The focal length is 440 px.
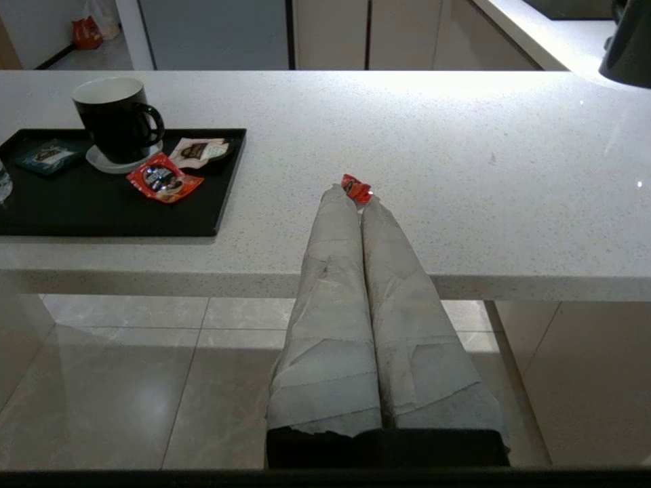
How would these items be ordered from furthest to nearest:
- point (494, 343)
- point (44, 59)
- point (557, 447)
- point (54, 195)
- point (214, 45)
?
point (44, 59) → point (214, 45) → point (494, 343) → point (557, 447) → point (54, 195)

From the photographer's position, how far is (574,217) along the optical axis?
52.9 centimetres

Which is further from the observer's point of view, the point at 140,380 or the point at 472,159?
the point at 140,380

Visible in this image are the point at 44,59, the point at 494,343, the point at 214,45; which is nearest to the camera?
the point at 494,343

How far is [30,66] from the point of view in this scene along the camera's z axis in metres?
3.304

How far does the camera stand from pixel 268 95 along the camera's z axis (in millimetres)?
803

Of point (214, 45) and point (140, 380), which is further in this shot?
point (214, 45)

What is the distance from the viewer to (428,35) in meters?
2.046

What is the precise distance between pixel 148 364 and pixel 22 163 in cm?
90.2

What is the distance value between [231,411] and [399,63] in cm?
171.8

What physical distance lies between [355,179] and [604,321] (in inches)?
27.54

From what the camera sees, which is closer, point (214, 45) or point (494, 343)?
point (494, 343)

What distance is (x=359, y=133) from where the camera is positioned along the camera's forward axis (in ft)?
2.255

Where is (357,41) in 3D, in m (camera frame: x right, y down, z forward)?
(0.143, -0.937, 2.015)

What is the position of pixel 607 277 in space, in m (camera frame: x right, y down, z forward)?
(0.295, 0.035, 0.457)

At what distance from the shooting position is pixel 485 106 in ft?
2.530

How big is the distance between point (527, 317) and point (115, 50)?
4.159 m

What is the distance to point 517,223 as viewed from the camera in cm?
51.8

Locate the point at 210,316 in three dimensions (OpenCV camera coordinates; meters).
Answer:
(-0.394, 0.246, 1.486)

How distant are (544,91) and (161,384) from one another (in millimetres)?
1249

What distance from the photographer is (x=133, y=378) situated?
4.310 ft

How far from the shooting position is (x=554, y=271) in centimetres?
46.0

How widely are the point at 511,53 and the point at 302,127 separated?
3.073 ft
